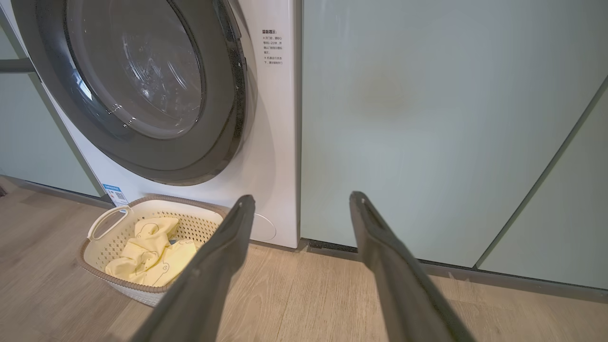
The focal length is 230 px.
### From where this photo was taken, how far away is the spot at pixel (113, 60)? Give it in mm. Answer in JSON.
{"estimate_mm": 449}

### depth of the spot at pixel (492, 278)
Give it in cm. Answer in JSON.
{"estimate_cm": 56.3}

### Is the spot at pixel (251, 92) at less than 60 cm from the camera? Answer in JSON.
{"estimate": true}

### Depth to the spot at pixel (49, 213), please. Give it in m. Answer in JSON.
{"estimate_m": 0.783}

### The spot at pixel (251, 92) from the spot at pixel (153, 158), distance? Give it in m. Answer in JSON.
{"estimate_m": 0.275}

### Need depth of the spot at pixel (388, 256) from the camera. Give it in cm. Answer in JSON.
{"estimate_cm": 6.9}

